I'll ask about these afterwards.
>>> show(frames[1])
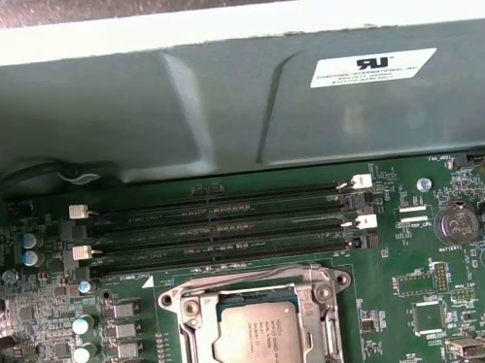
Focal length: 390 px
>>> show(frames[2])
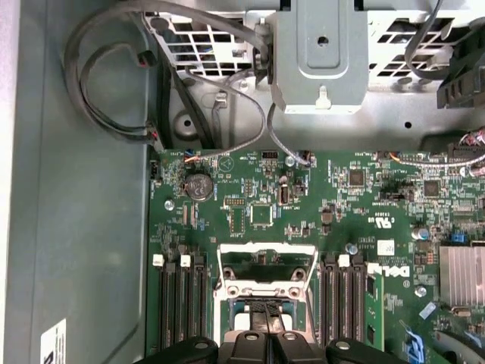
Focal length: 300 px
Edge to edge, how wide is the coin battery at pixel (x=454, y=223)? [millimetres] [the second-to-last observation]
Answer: 24mm.
